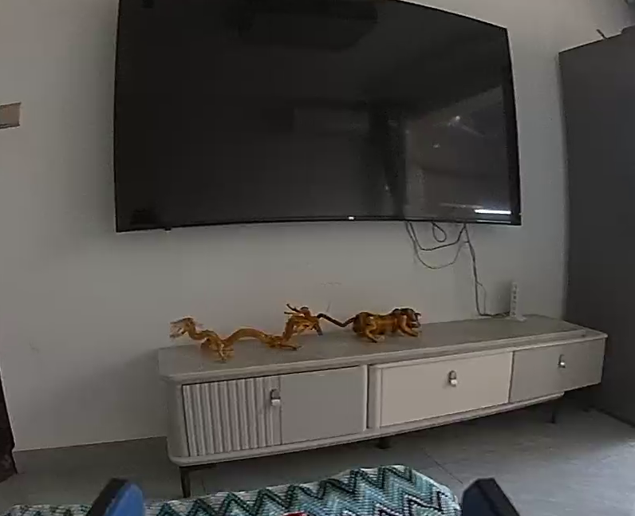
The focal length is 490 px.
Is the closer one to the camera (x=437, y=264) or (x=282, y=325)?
(x=282, y=325)

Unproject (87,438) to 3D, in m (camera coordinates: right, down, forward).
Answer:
(-0.816, 0.607, 1.504)

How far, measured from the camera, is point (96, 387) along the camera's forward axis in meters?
1.504

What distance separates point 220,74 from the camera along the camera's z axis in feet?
5.057

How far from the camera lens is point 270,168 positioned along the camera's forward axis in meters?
1.617

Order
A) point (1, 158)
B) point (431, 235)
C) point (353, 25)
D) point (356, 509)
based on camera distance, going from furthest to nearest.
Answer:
point (431, 235), point (353, 25), point (1, 158), point (356, 509)

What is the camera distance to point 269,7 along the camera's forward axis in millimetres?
1583

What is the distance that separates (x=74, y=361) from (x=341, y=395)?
0.904 meters

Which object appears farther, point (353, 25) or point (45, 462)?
point (353, 25)

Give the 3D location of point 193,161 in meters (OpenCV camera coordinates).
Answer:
(-0.392, -0.320, 1.527)

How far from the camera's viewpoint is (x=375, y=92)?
1.726 m

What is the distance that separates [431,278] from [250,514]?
59.13 inches

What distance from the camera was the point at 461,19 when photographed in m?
1.833

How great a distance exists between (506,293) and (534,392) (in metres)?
0.472

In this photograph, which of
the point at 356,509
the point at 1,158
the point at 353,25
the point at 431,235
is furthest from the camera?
the point at 431,235

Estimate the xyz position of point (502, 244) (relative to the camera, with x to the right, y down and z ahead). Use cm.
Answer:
(79.9, -8.1, 203.2)

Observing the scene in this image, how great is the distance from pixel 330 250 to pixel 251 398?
61.5 centimetres

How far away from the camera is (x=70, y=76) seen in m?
1.447

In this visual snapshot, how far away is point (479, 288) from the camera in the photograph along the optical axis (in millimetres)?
1996

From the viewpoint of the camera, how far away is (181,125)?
1505 mm

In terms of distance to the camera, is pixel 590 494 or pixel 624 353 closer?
pixel 590 494

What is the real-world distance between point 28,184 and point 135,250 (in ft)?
1.462

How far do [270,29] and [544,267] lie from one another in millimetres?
1565
